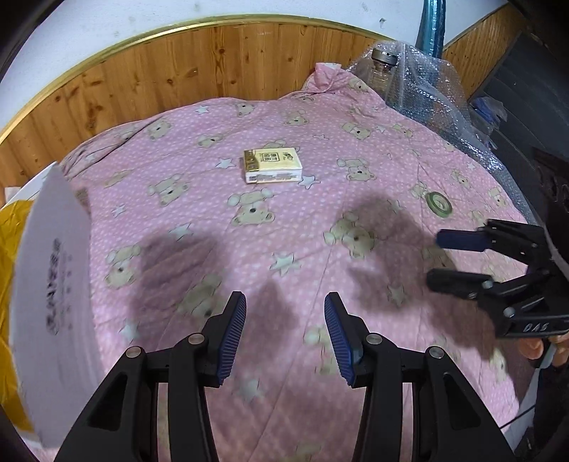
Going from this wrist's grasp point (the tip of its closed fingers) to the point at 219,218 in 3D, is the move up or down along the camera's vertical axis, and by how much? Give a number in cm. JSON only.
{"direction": "up", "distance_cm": 6.2}

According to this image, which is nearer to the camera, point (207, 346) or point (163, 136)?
point (207, 346)

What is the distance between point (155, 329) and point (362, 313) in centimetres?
20.4

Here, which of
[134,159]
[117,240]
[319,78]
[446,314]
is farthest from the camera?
[319,78]

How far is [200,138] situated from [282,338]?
345 mm

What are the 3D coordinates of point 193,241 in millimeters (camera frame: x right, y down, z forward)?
(-102, 1, 231)

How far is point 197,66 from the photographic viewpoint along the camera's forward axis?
0.304 meters

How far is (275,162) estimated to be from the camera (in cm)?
27.7

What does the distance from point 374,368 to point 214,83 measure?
0.510 meters

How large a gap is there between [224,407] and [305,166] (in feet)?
1.040

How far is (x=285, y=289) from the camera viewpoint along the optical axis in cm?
20.8

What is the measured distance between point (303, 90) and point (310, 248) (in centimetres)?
45.6

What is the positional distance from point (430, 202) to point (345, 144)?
178 mm

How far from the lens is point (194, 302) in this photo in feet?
0.636

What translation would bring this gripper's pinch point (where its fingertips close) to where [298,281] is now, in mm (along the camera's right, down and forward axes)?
(14, 6, 82)

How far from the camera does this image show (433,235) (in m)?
0.255

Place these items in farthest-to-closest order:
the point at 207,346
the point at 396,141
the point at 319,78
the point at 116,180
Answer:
the point at 319,78 → the point at 396,141 → the point at 116,180 → the point at 207,346

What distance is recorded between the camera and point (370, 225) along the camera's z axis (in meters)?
0.257

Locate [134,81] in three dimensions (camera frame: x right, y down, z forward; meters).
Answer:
(-0.283, -0.302, 0.254)

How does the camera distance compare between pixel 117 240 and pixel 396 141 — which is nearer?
pixel 117 240

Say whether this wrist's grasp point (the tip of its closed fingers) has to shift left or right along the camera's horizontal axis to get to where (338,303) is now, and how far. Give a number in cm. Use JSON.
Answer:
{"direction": "right", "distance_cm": 2.7}

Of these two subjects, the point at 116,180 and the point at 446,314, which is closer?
the point at 446,314

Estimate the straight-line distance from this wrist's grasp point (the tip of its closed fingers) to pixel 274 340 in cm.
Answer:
7.4

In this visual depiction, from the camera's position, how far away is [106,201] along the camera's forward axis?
259 mm

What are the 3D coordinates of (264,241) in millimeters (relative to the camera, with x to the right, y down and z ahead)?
(-22, 1, 236)

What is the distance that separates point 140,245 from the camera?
0.223m

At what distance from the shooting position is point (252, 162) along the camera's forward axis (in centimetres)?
27.3
